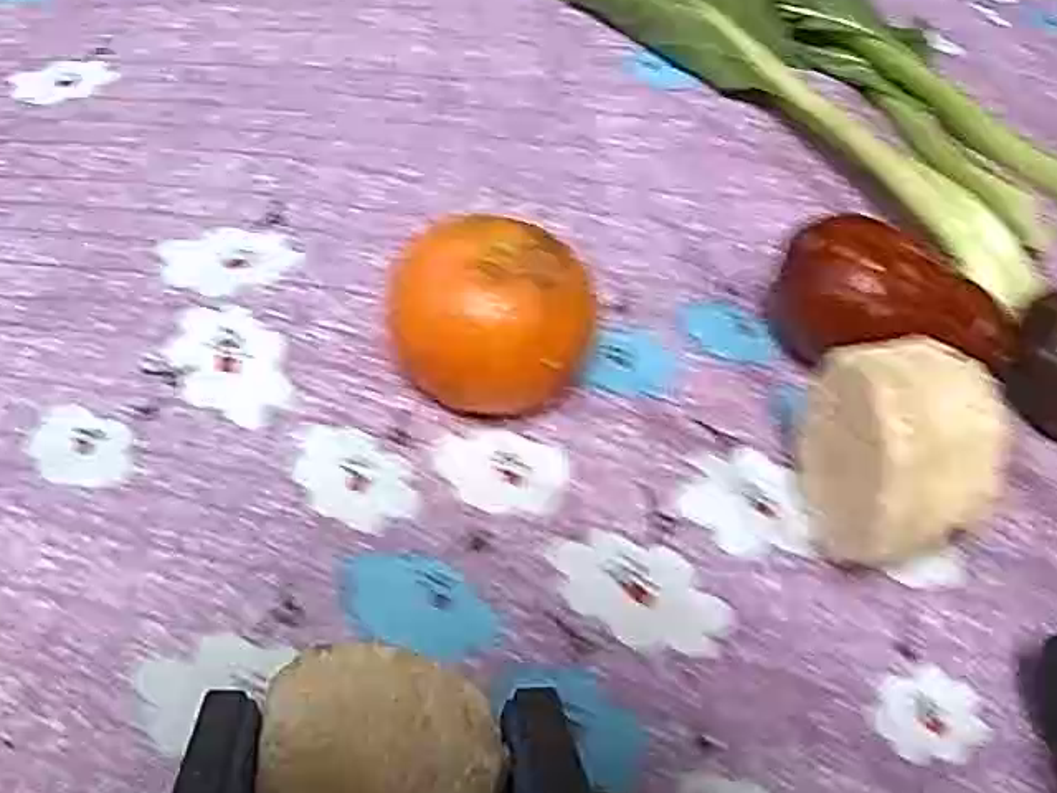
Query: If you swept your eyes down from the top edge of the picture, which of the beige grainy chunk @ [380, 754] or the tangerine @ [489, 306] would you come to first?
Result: The tangerine
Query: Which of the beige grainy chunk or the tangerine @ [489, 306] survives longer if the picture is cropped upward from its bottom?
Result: The tangerine
